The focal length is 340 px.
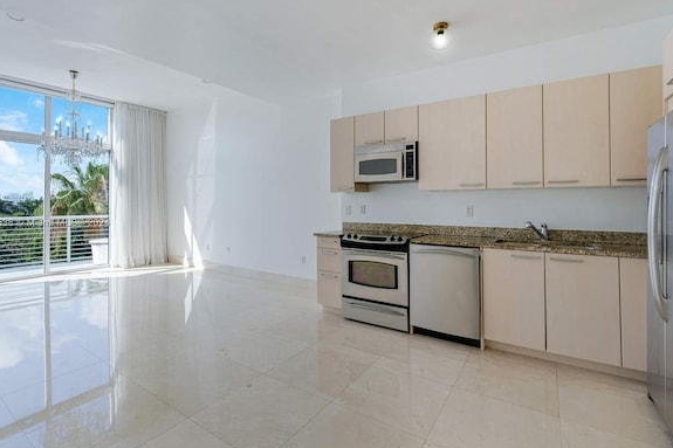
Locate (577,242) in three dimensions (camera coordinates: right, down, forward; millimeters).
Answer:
(2132, 165, 2986)

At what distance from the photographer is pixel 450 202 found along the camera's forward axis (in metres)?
3.72

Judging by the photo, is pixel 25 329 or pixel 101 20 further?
pixel 25 329

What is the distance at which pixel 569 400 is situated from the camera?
2171mm

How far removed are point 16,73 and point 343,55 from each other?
4.96 m

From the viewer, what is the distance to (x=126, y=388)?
2.28m

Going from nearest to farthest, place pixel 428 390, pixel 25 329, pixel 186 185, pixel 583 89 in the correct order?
pixel 428 390 < pixel 583 89 < pixel 25 329 < pixel 186 185

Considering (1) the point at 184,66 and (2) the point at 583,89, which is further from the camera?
(1) the point at 184,66

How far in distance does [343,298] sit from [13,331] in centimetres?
331

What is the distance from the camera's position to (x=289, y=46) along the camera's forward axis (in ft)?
10.8

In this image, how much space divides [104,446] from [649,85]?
13.8ft

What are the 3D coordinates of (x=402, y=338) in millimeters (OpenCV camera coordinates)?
(625, 1096, 3217)

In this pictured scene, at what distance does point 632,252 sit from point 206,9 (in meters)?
3.68

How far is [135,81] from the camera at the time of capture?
526 cm

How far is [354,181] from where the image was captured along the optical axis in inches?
157

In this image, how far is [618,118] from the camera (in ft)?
8.59

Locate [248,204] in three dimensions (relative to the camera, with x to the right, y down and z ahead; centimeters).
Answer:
(-154, -35, 587)

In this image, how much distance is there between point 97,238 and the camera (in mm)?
6586

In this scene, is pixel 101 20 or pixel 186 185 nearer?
pixel 101 20

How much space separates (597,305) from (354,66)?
3.19 m

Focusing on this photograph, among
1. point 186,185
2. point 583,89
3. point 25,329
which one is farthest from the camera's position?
point 186,185

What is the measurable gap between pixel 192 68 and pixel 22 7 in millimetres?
1446

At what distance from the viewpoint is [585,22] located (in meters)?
2.88
